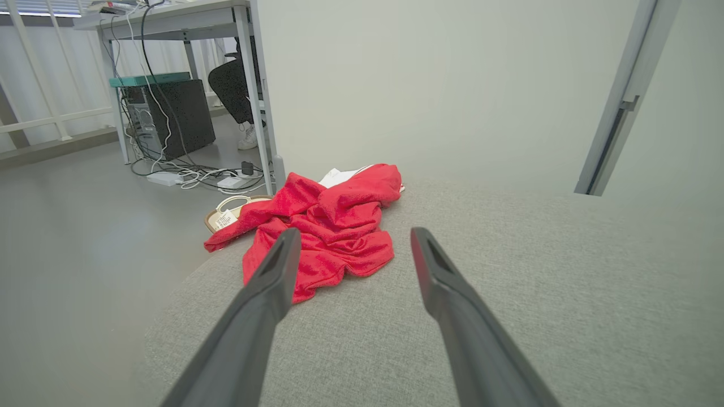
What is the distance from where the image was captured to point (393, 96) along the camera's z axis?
2.609 feet

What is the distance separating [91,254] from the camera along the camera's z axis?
2.858 feet

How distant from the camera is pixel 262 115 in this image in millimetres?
1041

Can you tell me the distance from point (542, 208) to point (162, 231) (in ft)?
3.88

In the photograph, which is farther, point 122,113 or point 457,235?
point 122,113

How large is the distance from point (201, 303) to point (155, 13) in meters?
1.30

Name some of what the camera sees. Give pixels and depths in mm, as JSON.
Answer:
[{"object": "garment", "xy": [325, 234], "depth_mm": 293}]

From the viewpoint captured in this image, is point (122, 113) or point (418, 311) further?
point (122, 113)

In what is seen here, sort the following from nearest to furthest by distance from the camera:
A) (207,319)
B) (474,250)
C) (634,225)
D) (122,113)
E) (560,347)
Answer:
1. (560,347)
2. (207,319)
3. (474,250)
4. (634,225)
5. (122,113)

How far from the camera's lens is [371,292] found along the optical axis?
0.848 feet

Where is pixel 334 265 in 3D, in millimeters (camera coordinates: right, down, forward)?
(-26, 48, 259)

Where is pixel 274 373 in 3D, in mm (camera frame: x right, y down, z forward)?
(-65, 118, 201)

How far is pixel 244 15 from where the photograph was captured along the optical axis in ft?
2.86

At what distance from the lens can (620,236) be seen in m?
0.32

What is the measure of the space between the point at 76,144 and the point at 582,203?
2723 millimetres

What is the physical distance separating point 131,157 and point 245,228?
5.649ft

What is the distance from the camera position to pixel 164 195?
4.147ft

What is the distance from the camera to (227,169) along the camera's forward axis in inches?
58.77
